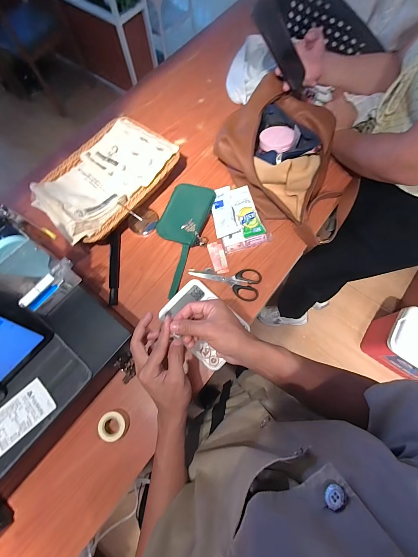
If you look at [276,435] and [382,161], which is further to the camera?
[382,161]

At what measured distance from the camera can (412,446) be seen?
0.791 feet

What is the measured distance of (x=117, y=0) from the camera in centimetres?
147.9

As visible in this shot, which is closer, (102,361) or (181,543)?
(181,543)

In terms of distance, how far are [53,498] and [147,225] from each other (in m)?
0.542

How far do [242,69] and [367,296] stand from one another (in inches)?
48.95

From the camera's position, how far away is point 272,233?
0.569 meters

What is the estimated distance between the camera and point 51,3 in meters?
1.575

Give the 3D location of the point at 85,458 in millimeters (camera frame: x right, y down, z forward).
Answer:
(-213, 310, 443)

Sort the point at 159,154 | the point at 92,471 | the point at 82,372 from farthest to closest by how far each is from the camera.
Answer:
1. the point at 159,154
2. the point at 92,471
3. the point at 82,372

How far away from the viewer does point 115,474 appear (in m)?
0.438

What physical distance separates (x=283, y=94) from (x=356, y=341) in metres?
1.262

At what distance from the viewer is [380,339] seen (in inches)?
51.99

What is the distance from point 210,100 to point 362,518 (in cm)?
84.8

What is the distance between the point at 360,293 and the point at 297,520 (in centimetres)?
142.9

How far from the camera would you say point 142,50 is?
1783 mm

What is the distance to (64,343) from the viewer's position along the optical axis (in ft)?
1.361

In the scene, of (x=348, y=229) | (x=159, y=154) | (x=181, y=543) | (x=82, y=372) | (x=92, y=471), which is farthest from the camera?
(x=348, y=229)

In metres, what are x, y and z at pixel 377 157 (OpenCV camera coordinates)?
(0.306, -0.221, 0.469)

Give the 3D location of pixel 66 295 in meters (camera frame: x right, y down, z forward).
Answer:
(-0.243, 0.029, 0.440)

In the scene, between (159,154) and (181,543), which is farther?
(159,154)

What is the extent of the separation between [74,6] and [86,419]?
2422mm

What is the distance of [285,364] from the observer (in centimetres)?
36.0
